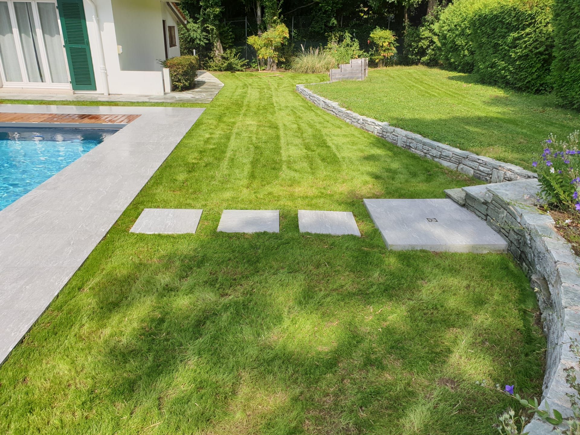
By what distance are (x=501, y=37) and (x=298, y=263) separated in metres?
11.2

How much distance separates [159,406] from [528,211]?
334 cm

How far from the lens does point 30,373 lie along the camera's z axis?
2336mm

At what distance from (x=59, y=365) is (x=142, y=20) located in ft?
45.0

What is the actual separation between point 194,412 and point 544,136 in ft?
22.5

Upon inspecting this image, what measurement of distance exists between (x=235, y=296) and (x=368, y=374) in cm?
114

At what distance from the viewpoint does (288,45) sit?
65.7 feet

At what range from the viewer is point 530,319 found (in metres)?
2.90

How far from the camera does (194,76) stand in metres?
13.3

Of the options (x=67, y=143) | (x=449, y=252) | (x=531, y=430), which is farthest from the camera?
(x=67, y=143)

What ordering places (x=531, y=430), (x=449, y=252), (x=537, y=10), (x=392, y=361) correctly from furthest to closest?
(x=537, y=10)
(x=449, y=252)
(x=392, y=361)
(x=531, y=430)

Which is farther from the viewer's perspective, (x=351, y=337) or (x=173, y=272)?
(x=173, y=272)

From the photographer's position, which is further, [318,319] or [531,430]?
[318,319]

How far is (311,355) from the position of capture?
2.55 metres

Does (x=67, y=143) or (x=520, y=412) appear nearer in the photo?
(x=520, y=412)

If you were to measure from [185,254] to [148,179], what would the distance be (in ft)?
7.04

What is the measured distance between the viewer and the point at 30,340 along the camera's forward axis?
2.56 m

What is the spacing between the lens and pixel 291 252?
145 inches

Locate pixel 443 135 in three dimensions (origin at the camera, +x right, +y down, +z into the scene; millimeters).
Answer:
(2530, -1361, 6781)

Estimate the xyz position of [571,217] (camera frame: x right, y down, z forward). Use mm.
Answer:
(2365, -1, 3443)

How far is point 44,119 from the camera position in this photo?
859 centimetres

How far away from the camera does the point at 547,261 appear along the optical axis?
3055 mm

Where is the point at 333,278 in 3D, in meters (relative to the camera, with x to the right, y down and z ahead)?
(0.36, 0.50, 3.34)
